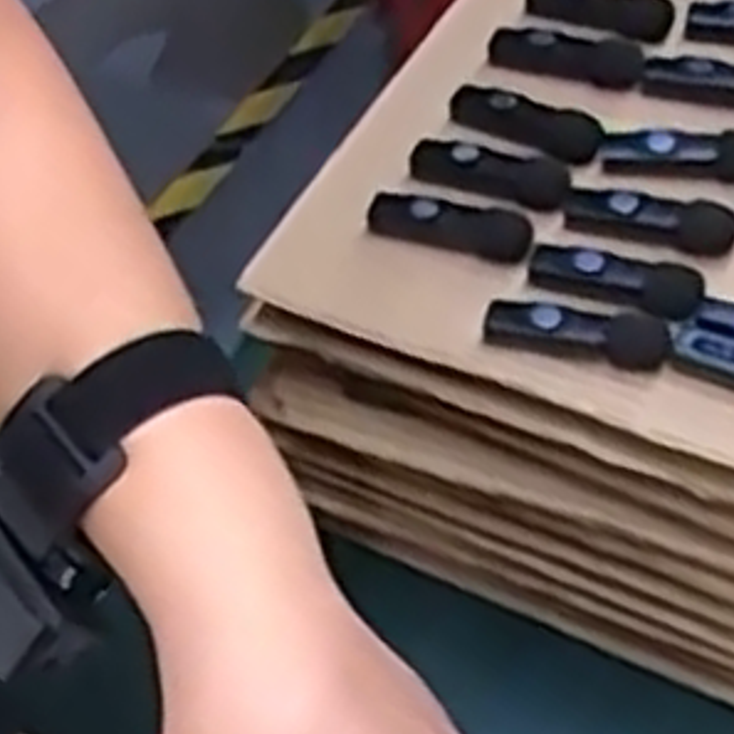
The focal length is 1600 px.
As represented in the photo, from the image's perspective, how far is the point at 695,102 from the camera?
2.117ft

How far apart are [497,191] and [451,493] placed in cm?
12.2

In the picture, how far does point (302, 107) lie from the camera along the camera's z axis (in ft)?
6.350

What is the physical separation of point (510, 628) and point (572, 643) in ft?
0.091

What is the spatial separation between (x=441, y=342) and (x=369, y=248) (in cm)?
5.5

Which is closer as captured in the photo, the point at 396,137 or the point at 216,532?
the point at 216,532

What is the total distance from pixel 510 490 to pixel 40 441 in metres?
0.242

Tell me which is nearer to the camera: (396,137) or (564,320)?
(564,320)

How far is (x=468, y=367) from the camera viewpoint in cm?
58.8

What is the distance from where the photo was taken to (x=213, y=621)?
407 millimetres

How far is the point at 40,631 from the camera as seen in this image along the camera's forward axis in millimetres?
443

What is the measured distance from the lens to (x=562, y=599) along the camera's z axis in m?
0.673

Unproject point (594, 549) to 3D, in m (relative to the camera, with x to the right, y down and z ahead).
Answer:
(0.090, 0.072, 0.629)

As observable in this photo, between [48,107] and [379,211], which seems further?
[379,211]

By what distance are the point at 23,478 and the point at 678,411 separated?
235 mm

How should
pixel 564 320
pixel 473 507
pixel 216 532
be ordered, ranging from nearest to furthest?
pixel 216 532 → pixel 564 320 → pixel 473 507

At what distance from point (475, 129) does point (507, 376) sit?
0.118m

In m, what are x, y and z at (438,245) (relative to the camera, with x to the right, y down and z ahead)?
(0.028, -0.047, 0.615)

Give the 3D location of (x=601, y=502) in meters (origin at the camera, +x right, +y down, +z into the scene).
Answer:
(0.089, 0.051, 0.602)

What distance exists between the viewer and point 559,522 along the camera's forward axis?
62.6 centimetres

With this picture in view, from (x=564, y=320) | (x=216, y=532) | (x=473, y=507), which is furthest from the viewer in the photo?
(x=473, y=507)

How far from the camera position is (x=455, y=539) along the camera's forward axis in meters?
0.675

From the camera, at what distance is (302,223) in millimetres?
626
